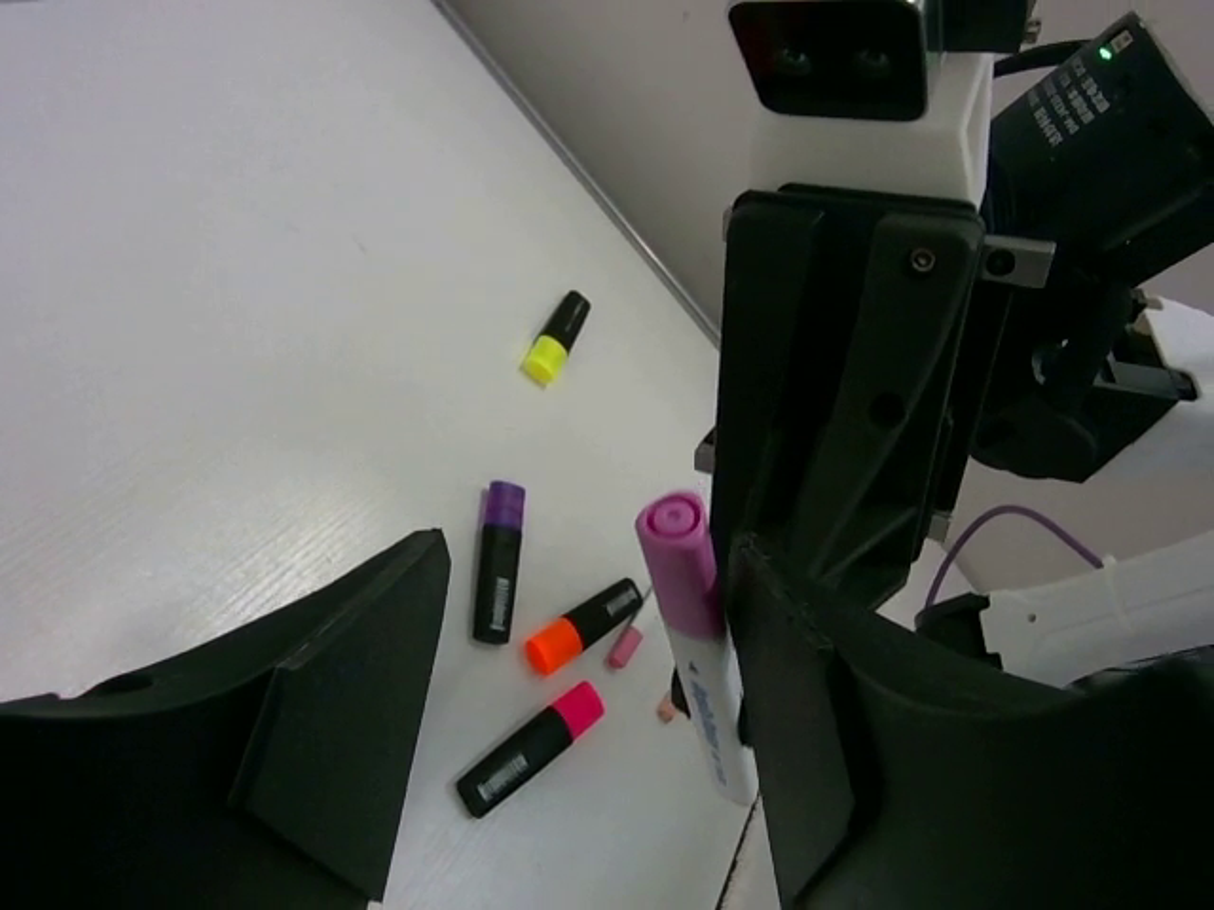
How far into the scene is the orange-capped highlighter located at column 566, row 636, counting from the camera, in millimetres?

476 millimetres

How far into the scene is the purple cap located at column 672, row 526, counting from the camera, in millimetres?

131 millimetres

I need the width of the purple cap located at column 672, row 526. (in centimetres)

1.2 centimetres

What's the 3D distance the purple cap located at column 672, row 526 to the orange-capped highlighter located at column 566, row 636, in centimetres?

36.2 centimetres

